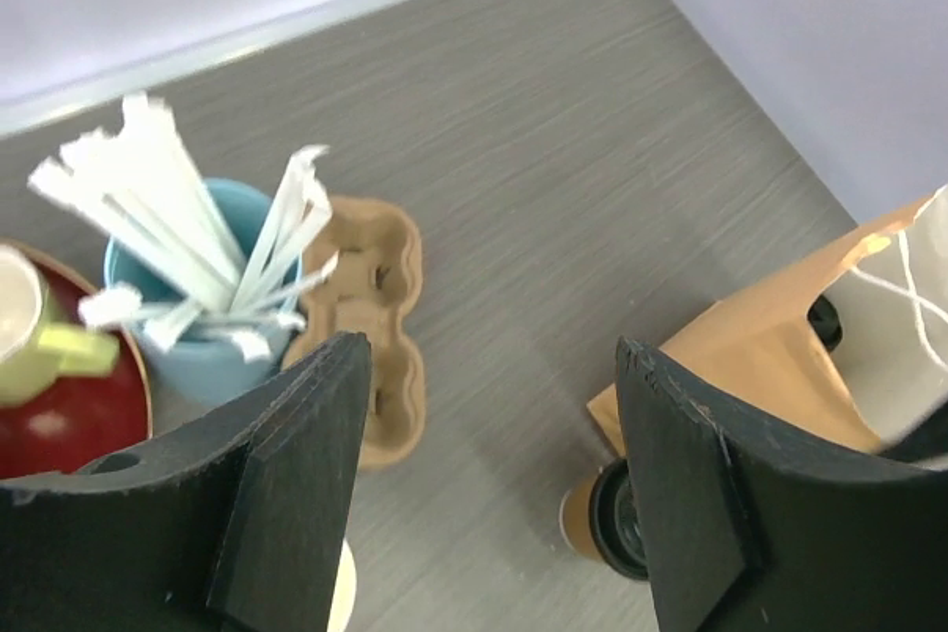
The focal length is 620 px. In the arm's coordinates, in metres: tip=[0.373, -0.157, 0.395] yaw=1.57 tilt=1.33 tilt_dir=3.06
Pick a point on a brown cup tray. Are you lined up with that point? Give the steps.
Brown cup tray: at (371, 291)
Spot straight below the gripper: (338, 492)
Gap right in the image ≈ 0.009 m
Gap up in the image ≈ 0.160 m
Image right, in the arm's axes = (cos(yaw), sin(yaw)) = (cos(1.57), sin(1.57)) = (0.001, 1.000)
Image up, in the arm's axes = (-sin(yaw), cos(yaw)) = (-1.000, 0.001)
Move = gap right × image right + gap up × image up = 0.009 × (0.001, 1.000) + 0.160 × (-1.000, 0.001) = (-0.160, 0.009) m
Goal = tip + move = (0.373, -0.157) + (-0.160, 0.009) = (0.213, -0.148) m
Distance to move = √((-0.160)² + 0.009²) = 0.160 m
Lined up (within 0.02 m)? 0.160 ≥ 0.02, so no
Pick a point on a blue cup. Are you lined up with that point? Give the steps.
Blue cup: at (208, 370)
Spot straight below the gripper: (338, 492)
Gap right in the image ≈ -0.096 m
Gap up in the image ≈ 0.059 m
Image right, in the arm's axes = (cos(yaw), sin(yaw)) = (cos(1.57), sin(1.57)) = (0.001, 1.000)
Image up, in the arm's axes = (-sin(yaw), cos(yaw)) = (-1.000, 0.001)
Move = gap right × image right + gap up × image up = -0.096 × (0.001, 1.000) + 0.059 × (-1.000, 0.001) = (-0.059, -0.096) m
Goal = tip + move = (0.373, -0.157) + (-0.059, -0.096) = (0.314, -0.253) m
Distance to move = √((-0.059)² + (-0.096)²) = 0.113 m
Lined up (within 0.02 m)? 0.113 ≥ 0.02, so no
